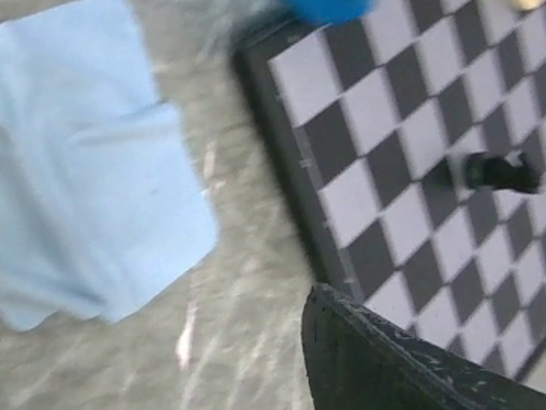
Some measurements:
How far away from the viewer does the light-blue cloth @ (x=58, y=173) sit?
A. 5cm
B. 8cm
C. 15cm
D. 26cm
D
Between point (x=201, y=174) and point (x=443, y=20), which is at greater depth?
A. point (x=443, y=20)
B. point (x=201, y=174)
A
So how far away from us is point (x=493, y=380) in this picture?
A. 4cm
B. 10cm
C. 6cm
B
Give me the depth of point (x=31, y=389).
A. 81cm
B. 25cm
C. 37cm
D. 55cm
B
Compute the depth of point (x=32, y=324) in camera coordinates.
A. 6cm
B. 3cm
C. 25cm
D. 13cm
C
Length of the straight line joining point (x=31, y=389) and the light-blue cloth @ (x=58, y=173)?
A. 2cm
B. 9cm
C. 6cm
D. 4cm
B
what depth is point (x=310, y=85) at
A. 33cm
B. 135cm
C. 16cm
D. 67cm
A
